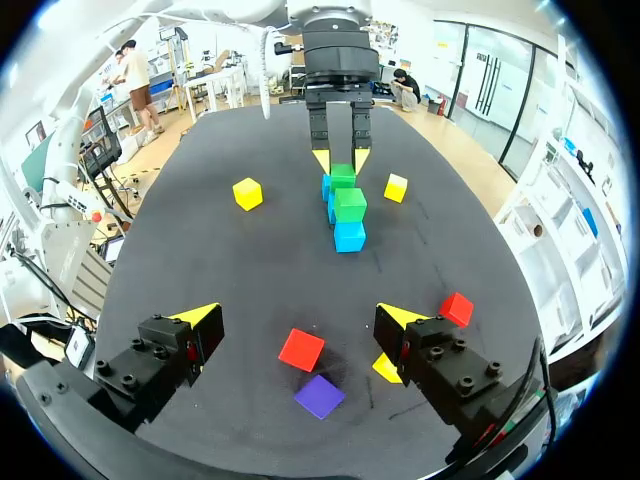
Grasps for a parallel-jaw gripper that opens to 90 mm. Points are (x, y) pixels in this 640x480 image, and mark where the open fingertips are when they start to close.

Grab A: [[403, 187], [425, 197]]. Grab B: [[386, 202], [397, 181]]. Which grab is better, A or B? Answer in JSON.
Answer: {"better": "B", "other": "finger_hits_object"}

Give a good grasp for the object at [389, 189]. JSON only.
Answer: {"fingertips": [[380, 186], [408, 197]]}

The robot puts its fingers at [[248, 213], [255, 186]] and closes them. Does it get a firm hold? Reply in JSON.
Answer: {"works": true}

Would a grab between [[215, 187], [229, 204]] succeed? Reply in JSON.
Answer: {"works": false, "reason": "slips"}

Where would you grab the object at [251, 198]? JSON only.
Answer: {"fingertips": [[230, 206], [268, 192]]}

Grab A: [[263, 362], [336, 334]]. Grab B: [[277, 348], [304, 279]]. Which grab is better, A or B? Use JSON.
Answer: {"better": "A", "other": "finger_hits_object"}

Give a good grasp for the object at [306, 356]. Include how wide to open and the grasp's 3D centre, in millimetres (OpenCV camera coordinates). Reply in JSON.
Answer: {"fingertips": [[276, 342], [328, 362]], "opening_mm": 52, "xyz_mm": [-4, 111, 174]}

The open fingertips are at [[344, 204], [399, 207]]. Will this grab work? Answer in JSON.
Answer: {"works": false, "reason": "finger_hits_object"}

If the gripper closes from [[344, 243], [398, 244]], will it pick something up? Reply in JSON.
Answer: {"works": false, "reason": "misses"}

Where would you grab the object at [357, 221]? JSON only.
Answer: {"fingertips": [[326, 223], [369, 221]]}

